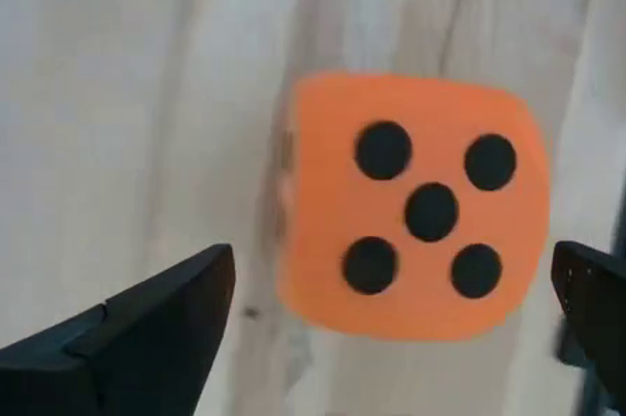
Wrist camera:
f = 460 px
[request] if the hand moves 40 mm straight ahead, does it still fall short of the orange die @ (414,226)
[reply] No
[request] What's the sideways correction so the jaws line up with the orange die @ (414,226) (millimeters)?
[reply] right: 7
